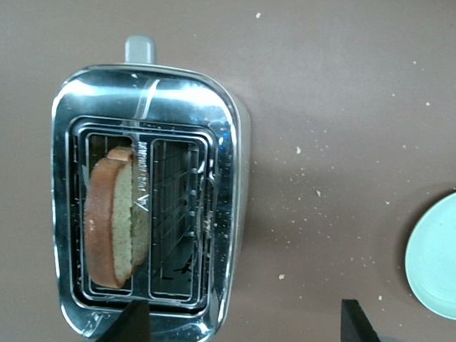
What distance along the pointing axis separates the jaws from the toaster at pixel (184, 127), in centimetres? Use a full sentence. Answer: The along-axis distance from the fingertips to the toaster at pixel (184, 127) works out to 10 centimetres.
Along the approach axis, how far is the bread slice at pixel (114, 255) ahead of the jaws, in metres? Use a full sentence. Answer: The axial distance from the jaws to the bread slice at pixel (114, 255) is 0.07 metres.
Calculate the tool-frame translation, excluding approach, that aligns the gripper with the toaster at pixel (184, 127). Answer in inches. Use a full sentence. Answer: The alignment correction needed for the toaster at pixel (184, 127) in the tool frame is 2 inches left and 4 inches up.
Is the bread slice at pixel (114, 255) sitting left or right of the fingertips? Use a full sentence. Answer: Aligning the TCP with the bread slice at pixel (114, 255) requires a shift to the left.
